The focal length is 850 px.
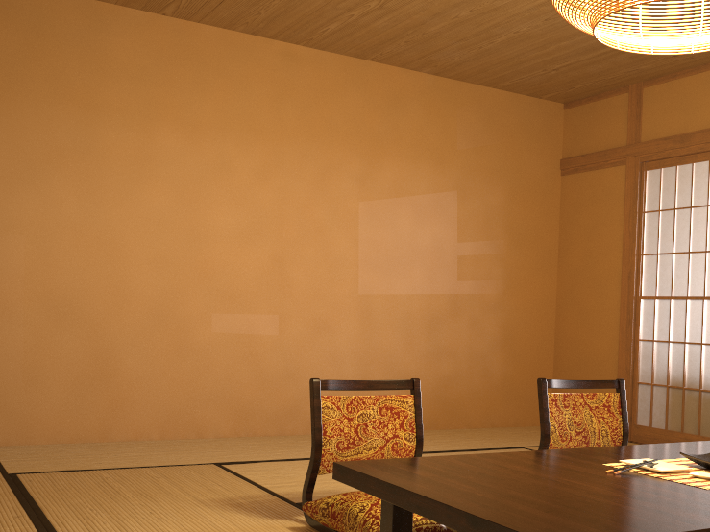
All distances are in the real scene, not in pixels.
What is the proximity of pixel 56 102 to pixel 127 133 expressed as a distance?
1.33 ft

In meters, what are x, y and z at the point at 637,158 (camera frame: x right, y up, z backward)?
(1.97, 0.75, -5.87)

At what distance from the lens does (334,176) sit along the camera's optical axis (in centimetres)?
564

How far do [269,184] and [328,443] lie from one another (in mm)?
2582

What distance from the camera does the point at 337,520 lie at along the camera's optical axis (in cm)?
288

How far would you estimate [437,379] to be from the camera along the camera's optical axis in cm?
598

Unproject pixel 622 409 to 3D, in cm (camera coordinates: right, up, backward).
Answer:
(124, -67, -387)

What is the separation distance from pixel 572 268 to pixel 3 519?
4483 mm

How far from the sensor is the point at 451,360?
604cm

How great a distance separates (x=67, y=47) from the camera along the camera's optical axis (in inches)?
192

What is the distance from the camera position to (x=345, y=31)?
5.22 metres

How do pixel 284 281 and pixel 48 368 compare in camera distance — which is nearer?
pixel 48 368

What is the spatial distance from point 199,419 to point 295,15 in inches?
96.4

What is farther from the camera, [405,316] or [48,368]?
[405,316]

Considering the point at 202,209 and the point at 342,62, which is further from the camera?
the point at 342,62

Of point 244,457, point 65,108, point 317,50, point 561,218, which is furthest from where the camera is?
point 561,218

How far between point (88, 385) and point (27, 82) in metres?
1.70

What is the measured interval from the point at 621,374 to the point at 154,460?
128 inches

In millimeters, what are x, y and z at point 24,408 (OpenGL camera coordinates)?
(-1797, -779, -4714)

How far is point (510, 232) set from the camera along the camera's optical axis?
20.7ft

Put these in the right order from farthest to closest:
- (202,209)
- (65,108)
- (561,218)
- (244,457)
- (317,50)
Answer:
(561,218), (317,50), (202,209), (65,108), (244,457)

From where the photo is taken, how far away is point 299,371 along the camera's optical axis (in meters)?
5.48

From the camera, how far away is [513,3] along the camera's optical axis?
4.60 meters
